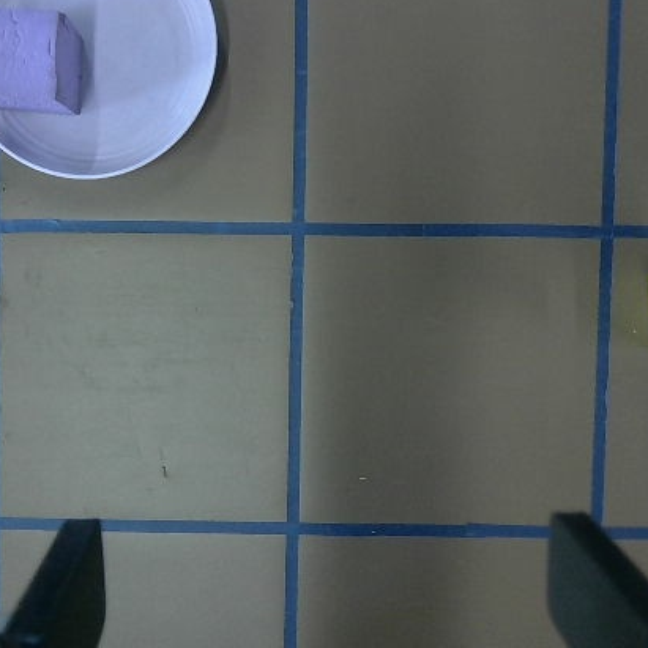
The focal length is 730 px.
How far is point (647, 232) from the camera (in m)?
0.57
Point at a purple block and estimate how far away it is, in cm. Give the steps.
Position in the image: (29, 48)
Endpoints: (27, 109), (32, 9)
Size in the image = √((32 - 27)² + (109 - 9)²) = 100 px
Actual size ≈ 6.8 cm
Depth = focal length · actual size / size in the image = 730 · 6.8 / 100 = 49.6 cm
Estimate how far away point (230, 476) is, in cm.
58.0
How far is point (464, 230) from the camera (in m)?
0.57
